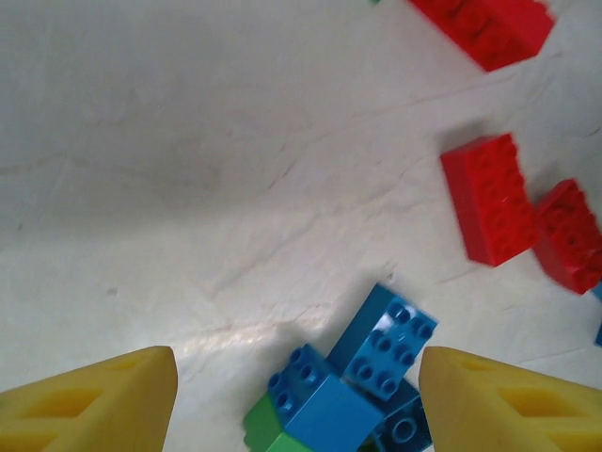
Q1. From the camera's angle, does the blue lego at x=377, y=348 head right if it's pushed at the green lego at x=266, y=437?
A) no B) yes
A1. A

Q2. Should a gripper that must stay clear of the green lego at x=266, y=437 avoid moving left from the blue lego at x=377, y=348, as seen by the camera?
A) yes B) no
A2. A

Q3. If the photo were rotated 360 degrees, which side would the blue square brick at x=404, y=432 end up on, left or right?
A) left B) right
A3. B

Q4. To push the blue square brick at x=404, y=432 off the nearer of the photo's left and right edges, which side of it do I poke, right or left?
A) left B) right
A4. A

